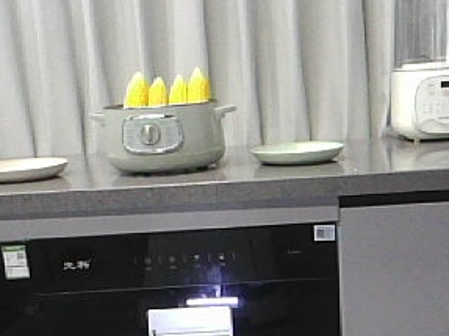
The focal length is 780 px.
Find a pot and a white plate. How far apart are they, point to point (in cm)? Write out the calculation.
Pot: at (168, 138), depth ≈ 151.0 cm
White plate: at (28, 169), depth ≈ 156.1 cm
Offset in the image plane ≈ 28.9 cm
Depth offset = 156.1 − 151.0 = 5.1 cm
Total distance = √(offset in the image plane² + depth offset²) = √(28.9² + 5.1²) = 29.3 cm
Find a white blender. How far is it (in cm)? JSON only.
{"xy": [435, 75], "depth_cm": 179.2}
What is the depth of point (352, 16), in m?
1.936
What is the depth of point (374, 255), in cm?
147.9
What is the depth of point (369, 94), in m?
2.018
